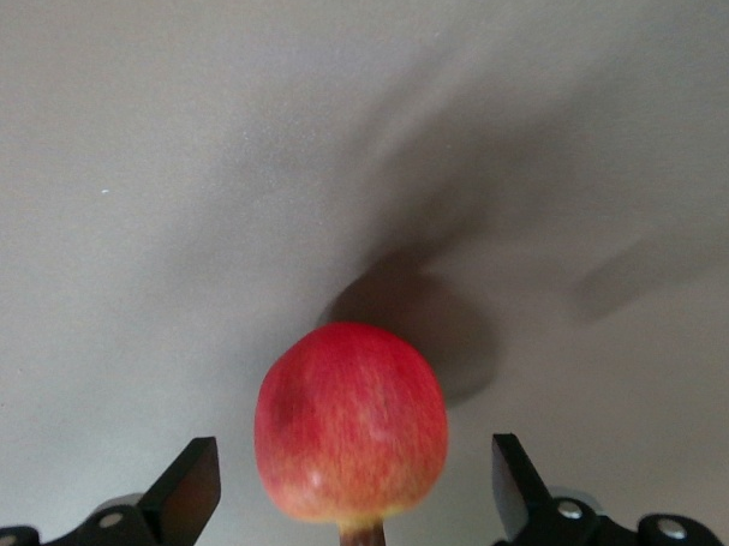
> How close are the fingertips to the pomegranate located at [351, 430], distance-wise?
Estimated at 1.5 cm.
